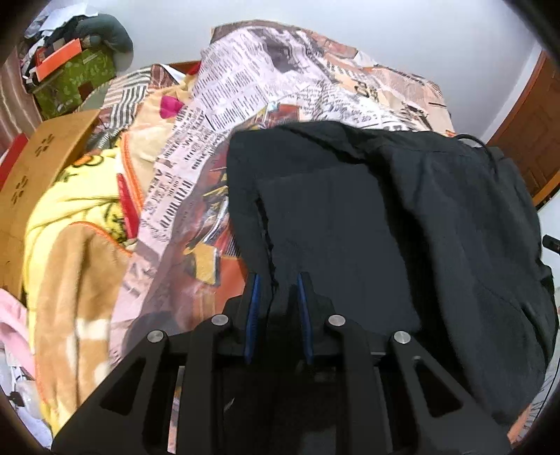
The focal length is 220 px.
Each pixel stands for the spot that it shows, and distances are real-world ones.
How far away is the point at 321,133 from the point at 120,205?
0.249 m

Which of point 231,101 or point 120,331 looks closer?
point 120,331

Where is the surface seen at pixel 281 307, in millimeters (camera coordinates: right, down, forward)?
(1, 56, 140)

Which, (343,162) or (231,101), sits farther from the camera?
(231,101)

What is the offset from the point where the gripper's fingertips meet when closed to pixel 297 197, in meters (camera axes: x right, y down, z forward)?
(0.015, -0.059, 0.057)

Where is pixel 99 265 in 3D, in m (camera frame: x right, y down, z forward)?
(-0.183, 0.040, 0.157)

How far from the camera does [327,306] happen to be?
0.297 feet

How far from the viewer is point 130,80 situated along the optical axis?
0.485 m

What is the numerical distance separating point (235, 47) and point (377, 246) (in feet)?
1.351

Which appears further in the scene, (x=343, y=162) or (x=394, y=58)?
(x=394, y=58)

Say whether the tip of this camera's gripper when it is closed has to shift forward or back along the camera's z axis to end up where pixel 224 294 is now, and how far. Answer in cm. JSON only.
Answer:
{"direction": "forward", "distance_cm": 5.7}

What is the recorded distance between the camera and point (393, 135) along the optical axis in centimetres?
19.6

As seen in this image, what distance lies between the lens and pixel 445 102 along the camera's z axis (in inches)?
19.45

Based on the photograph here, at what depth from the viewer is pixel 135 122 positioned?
289 mm

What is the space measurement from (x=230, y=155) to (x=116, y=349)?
23.9 cm

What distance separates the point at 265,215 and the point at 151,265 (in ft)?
0.436

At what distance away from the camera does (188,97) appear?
31.5cm

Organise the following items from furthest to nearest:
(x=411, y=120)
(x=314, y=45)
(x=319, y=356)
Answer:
(x=314, y=45)
(x=411, y=120)
(x=319, y=356)

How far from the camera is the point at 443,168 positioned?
16.7 centimetres

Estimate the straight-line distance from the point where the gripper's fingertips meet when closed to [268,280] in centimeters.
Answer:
3.4

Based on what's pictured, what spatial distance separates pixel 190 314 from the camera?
0.170 metres

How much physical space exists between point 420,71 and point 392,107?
95.0 centimetres

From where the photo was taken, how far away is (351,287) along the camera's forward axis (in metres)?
0.145

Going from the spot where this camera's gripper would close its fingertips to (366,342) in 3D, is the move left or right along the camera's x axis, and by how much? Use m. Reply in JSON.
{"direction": "right", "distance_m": 0.030}

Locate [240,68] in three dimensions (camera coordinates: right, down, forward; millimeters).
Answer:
(-68, -267, 292)

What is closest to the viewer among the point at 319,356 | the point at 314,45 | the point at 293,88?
the point at 319,356

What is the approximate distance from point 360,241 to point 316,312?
9.4 centimetres
